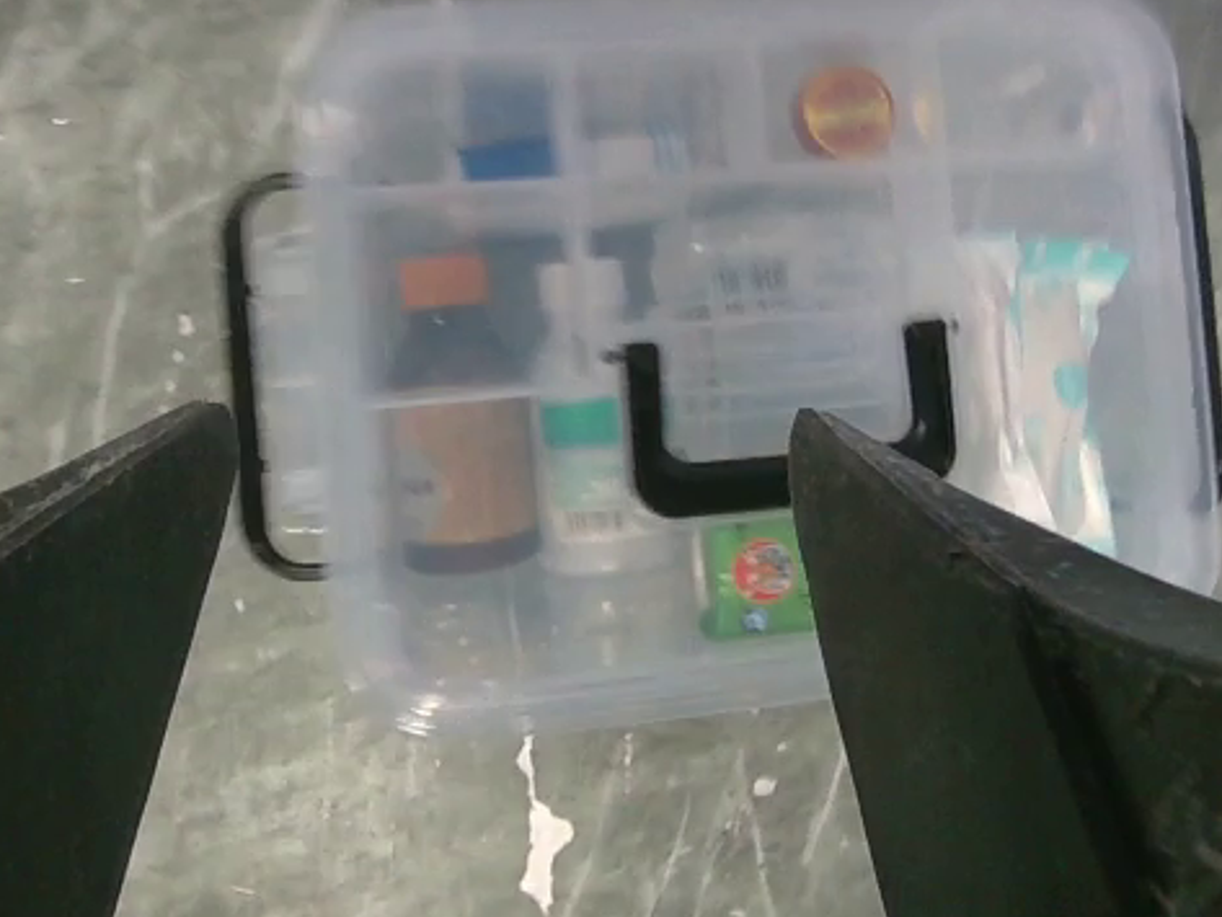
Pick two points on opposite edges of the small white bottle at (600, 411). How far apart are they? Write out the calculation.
Physical size ≈ 7.1 cm
Edges: (590, 262), (611, 571)
Apparent size = √((611 − 590)² + (571 − 262)²) = 310 px
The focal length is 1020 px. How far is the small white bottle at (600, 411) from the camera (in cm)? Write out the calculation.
Distance = focal length × physical size ÷ apparent size = 1020 × 7.1 ÷ 310 = 23.4 cm
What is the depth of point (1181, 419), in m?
0.249
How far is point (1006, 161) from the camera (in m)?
0.249
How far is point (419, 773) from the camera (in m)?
0.352
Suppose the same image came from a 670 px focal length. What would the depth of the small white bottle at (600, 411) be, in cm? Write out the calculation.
Distance = focal length × physical size ÷ apparent size = 670 × 7.1 ÷ 310 = 15.3 cm
